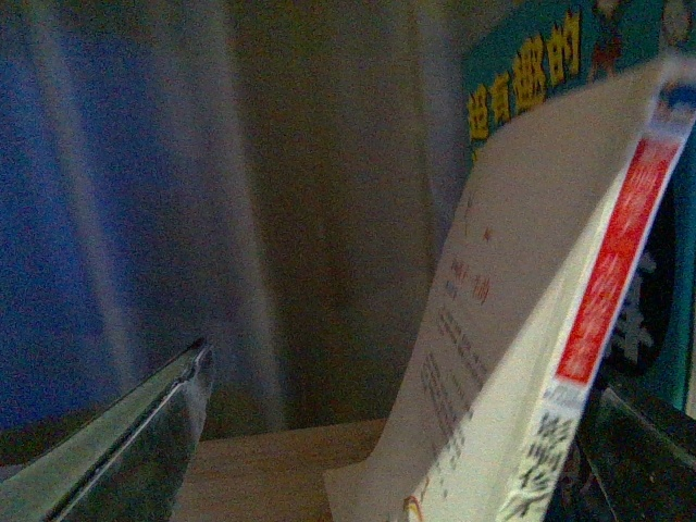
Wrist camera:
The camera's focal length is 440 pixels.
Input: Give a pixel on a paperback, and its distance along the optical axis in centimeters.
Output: (506, 358), 10.5 centimeters
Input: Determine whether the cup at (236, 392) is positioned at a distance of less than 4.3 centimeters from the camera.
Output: Not in this picture
